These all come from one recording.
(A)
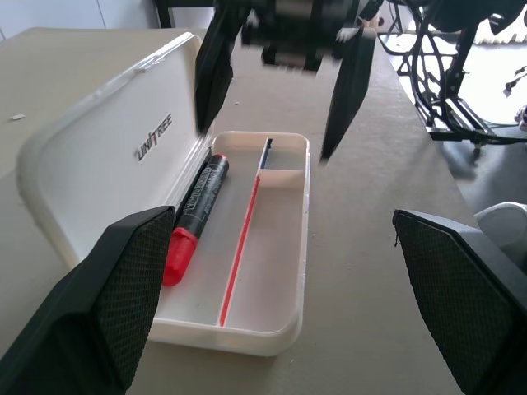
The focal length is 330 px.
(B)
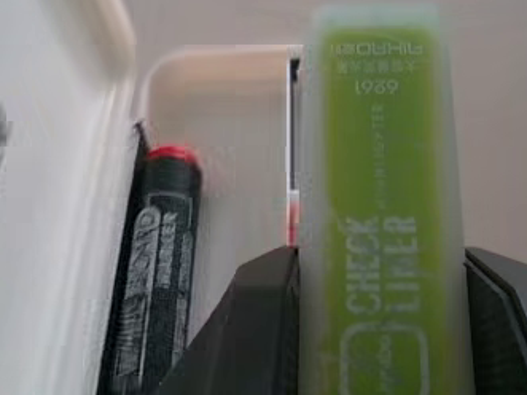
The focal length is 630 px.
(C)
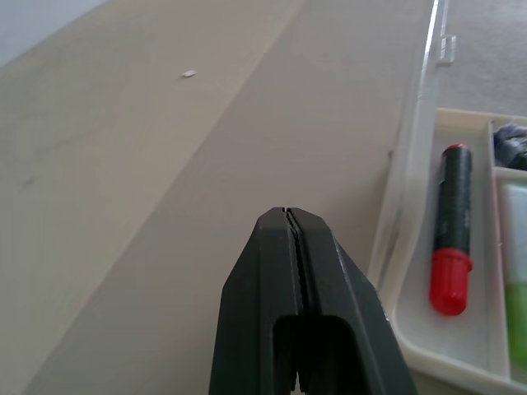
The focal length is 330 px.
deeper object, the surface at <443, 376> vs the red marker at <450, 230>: The red marker at <450, 230>
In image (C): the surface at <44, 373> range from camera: 163 mm
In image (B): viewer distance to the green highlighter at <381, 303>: 82 mm
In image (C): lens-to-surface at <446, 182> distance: 196 mm
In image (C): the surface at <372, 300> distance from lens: 62 mm
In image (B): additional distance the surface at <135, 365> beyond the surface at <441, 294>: 81 mm
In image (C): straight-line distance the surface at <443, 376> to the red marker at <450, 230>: 72 mm
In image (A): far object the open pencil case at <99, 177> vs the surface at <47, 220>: The open pencil case at <99, 177>
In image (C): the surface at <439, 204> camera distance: 190 mm
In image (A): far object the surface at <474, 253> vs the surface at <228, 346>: The surface at <228, 346>
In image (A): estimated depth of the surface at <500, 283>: 60 mm
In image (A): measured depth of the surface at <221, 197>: 250 mm
